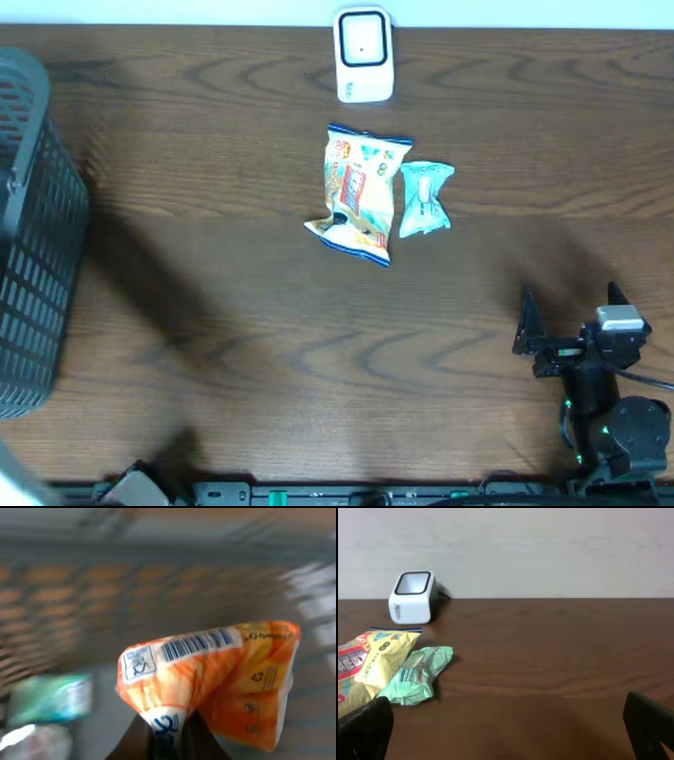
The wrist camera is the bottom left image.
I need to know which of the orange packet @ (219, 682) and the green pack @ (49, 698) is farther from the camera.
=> The green pack
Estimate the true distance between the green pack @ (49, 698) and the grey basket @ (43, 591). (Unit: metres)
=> 0.190 metres
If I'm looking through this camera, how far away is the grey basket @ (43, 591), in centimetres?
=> 16.7 centimetres
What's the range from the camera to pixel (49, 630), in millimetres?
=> 218 millimetres
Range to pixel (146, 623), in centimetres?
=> 25.3 centimetres
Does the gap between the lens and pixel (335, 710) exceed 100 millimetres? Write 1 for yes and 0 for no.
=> 1
